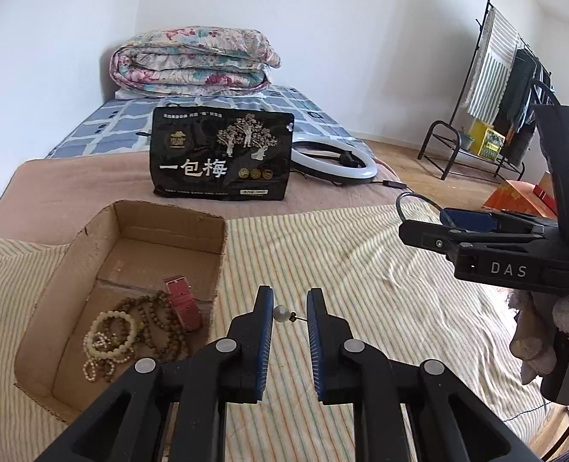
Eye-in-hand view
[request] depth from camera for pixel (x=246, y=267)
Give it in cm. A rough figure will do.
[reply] 34 centimetres
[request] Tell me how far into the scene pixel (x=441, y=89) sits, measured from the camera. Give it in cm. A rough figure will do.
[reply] 169 centimetres
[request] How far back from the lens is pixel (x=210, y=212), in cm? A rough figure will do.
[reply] 41 centimetres
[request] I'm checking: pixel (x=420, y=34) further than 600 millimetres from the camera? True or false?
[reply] true
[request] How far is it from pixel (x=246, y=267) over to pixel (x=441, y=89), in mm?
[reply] 2294 millimetres
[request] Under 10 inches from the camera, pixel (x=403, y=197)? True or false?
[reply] false
